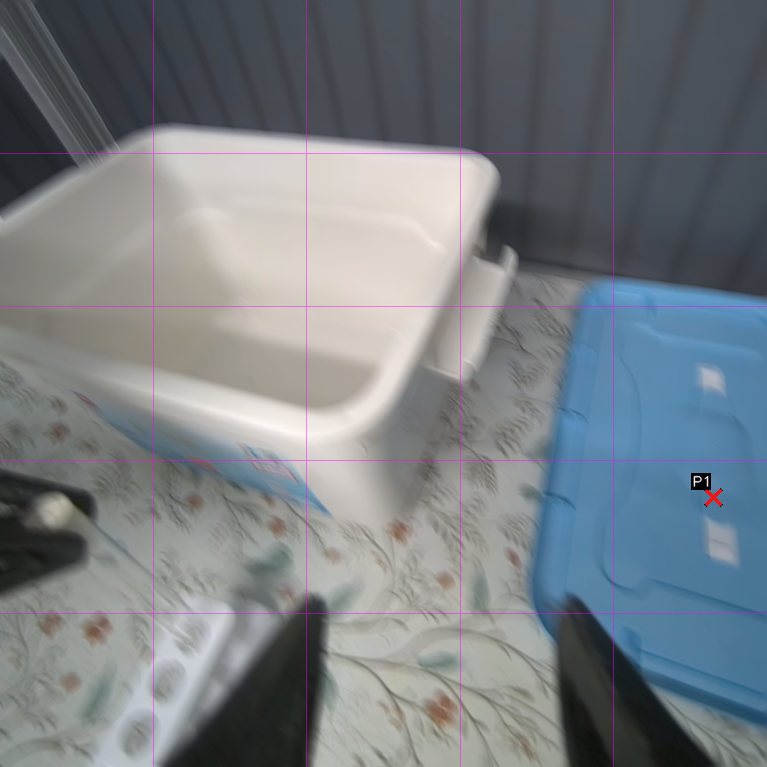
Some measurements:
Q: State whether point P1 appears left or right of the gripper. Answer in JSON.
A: {"estimate": "right"}
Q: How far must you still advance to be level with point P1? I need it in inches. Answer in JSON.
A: {"estimate_in": 7.0}
